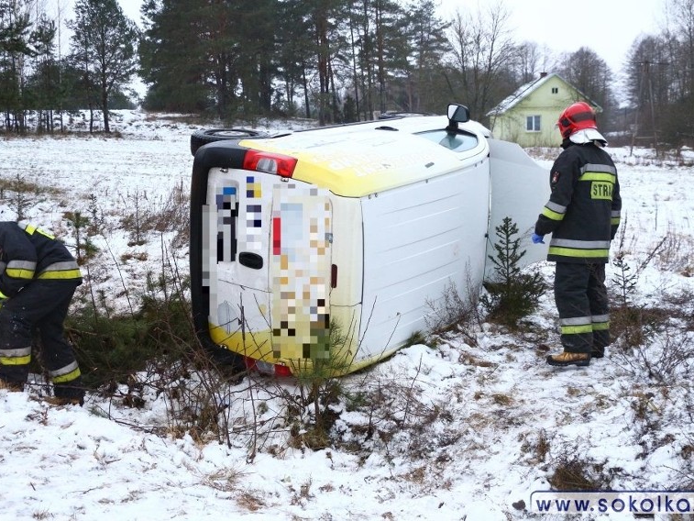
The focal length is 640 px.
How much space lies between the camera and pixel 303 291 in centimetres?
456

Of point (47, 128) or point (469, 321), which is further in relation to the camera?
point (47, 128)

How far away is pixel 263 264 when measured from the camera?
4.62m

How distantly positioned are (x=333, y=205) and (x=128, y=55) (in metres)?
35.6

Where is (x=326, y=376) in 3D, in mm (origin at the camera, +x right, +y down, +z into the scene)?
(-136, 784, 4319)

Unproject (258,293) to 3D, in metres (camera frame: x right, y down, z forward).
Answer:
(-0.65, 0.25, 4.70)

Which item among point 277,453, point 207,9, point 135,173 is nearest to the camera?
point 277,453

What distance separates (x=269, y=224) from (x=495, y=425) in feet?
6.86

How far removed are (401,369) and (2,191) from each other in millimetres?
10005

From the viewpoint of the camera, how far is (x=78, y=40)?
3502cm

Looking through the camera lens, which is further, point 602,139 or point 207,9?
point 207,9

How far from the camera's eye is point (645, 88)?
57138mm

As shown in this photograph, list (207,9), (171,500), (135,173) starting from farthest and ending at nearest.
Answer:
1. (207,9)
2. (135,173)
3. (171,500)

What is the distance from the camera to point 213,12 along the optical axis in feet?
112

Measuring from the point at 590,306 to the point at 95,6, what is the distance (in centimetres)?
3566

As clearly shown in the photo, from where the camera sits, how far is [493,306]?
6099 mm

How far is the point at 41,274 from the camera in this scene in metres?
4.87

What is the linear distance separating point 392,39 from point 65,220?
28585 millimetres

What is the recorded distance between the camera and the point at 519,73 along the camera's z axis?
71928mm

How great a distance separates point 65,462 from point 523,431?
276cm

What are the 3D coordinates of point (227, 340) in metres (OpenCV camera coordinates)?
(-0.93, 0.63, 5.01)

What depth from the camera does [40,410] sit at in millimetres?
4156

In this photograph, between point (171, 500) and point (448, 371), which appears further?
point (448, 371)
